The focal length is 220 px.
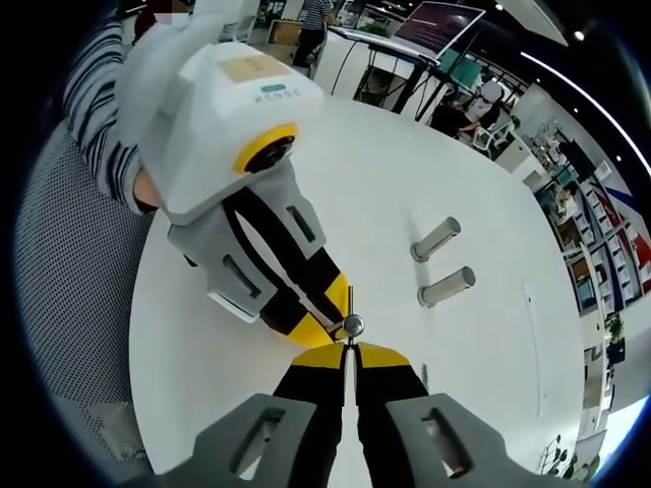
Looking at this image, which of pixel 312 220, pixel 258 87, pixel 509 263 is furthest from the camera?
pixel 509 263

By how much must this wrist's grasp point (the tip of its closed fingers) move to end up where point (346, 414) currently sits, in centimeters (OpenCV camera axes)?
(0.2, 7.5, 1.4)

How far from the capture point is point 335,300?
0.138m

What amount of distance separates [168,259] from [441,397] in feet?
0.718

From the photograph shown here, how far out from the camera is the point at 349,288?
14.7 centimetres

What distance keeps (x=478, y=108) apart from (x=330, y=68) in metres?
1.486

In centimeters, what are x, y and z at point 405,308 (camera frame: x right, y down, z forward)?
(6.7, 6.0, 20.5)

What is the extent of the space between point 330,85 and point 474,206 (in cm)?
183.4

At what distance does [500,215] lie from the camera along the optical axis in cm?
38.6

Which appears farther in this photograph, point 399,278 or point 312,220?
point 399,278

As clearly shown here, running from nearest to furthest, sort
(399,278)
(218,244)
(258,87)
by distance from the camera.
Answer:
(258,87)
(218,244)
(399,278)

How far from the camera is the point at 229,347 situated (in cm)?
14.1

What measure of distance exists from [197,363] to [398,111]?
88.1cm

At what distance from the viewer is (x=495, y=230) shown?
0.343 meters

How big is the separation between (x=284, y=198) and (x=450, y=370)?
23.0 cm

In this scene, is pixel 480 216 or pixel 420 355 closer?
pixel 420 355

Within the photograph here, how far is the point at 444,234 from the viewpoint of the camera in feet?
0.649

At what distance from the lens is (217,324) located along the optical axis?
0.478 feet

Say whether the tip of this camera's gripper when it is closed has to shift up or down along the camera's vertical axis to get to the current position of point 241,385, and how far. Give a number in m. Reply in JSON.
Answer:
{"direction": "down", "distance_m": 0.044}

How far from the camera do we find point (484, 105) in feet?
4.673

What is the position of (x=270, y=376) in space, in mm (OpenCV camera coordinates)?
(-53, 99, 140)

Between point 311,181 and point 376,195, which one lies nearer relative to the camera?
point 311,181

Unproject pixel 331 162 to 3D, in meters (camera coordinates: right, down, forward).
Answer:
(-0.010, -0.117, 0.274)

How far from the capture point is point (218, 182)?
65 millimetres

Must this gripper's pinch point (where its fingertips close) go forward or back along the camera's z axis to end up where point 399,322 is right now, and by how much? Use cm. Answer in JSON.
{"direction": "forward", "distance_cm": 6.9}

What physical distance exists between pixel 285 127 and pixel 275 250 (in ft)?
0.287

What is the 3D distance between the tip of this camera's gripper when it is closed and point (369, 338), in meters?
0.062
